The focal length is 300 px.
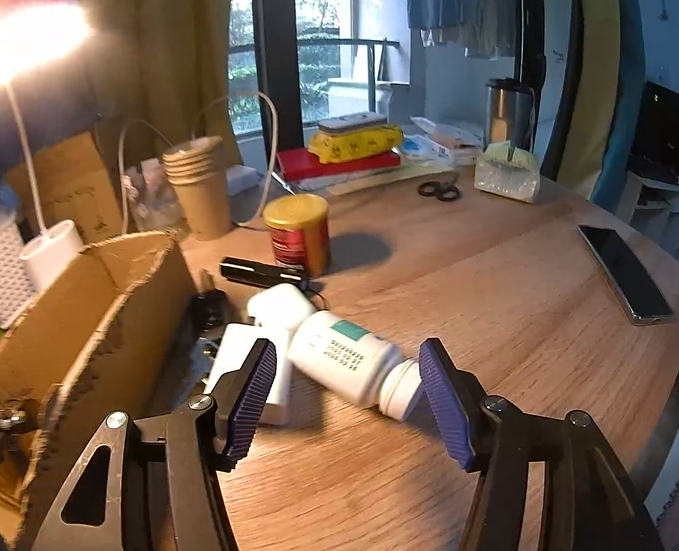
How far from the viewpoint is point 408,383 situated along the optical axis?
14.8 cm

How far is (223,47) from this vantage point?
1.085 feet

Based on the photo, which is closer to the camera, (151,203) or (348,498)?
(348,498)

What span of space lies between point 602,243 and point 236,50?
2.124m

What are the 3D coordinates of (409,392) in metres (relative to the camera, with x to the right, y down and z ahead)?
(0.036, 0.061, 0.146)

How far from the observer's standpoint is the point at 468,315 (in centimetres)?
22.8

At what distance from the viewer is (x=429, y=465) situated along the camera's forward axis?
0.142 m

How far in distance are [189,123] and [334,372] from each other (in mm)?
440

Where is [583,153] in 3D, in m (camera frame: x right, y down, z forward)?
(0.813, -0.399, 0.708)

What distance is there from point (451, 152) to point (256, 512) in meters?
0.536

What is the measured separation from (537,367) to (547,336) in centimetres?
3.4

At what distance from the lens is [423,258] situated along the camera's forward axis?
0.953 feet

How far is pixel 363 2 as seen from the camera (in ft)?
5.654

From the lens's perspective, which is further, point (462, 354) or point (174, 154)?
point (174, 154)

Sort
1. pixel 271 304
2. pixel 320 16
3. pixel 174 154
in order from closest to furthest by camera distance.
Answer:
1. pixel 271 304
2. pixel 174 154
3. pixel 320 16

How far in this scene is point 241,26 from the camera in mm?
1527

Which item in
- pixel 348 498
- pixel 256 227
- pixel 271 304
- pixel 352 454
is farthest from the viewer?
pixel 256 227

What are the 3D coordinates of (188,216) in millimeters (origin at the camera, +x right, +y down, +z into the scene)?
(-181, -68, 327)

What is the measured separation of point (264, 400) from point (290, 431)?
8.6 centimetres

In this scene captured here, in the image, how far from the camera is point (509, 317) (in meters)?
0.220

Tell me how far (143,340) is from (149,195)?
200 mm

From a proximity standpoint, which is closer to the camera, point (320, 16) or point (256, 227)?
point (256, 227)

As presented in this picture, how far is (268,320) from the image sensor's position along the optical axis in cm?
21.0
